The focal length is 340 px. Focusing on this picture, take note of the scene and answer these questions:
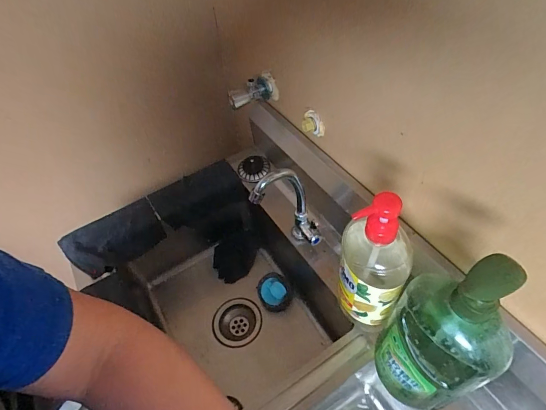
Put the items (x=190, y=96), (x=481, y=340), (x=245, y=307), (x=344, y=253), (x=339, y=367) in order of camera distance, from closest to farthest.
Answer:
1. (x=481, y=340)
2. (x=344, y=253)
3. (x=339, y=367)
4. (x=190, y=96)
5. (x=245, y=307)

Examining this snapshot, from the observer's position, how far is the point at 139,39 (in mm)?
564

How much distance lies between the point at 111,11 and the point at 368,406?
791mm

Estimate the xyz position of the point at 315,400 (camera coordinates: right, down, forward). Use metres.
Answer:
(0.061, 0.277, 0.478)

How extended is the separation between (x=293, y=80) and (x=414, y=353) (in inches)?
22.81

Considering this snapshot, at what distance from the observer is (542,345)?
0.384 m

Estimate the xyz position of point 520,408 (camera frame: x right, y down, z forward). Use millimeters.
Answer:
(312, 257, 425)

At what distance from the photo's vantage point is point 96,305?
307mm

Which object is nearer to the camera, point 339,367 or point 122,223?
point 339,367

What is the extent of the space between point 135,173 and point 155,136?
15.3 cm

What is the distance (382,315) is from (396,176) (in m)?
0.195

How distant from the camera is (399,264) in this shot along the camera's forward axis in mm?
388

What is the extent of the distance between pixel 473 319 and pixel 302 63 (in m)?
0.557

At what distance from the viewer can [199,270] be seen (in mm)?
831

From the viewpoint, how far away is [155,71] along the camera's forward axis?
0.656 m

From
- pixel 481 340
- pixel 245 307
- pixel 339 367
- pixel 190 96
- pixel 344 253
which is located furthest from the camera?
pixel 245 307

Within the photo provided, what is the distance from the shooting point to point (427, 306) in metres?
0.342

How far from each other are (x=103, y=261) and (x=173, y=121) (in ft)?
1.152

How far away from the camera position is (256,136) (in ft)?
2.525

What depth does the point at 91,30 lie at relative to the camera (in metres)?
0.563

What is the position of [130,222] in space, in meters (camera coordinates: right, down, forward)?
(-0.302, 0.037, 0.717)

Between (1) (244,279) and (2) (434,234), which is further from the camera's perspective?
(1) (244,279)

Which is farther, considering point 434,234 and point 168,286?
point 168,286
